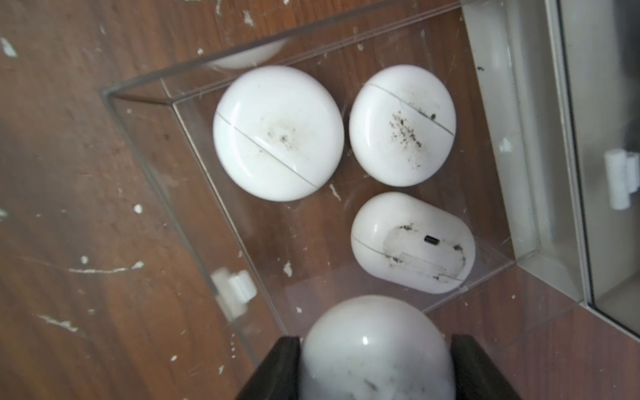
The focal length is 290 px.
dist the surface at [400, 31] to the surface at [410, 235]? 9.7 centimetres
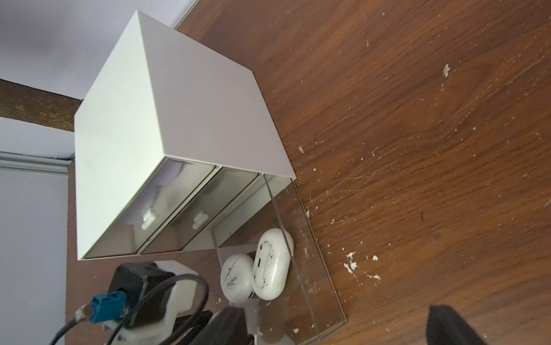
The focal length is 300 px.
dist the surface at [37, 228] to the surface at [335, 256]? 83.7 centimetres
